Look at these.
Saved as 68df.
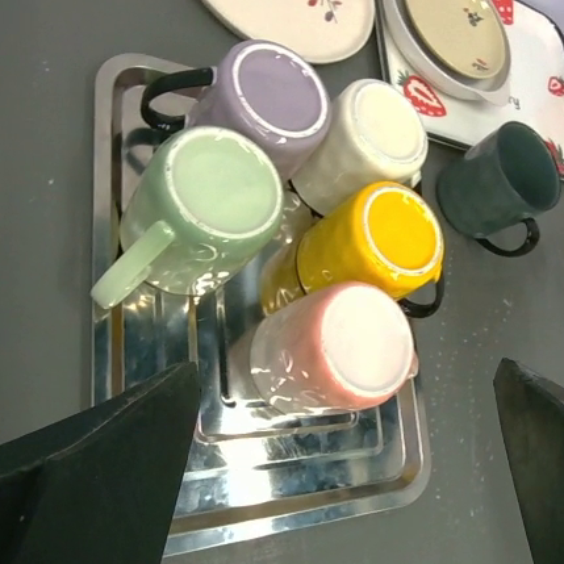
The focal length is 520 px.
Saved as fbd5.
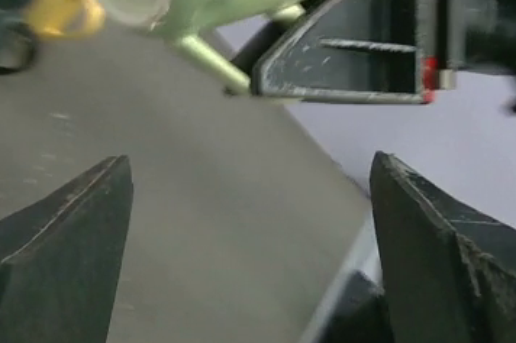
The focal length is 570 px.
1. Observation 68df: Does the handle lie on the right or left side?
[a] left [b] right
a
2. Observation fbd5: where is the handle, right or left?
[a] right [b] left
b
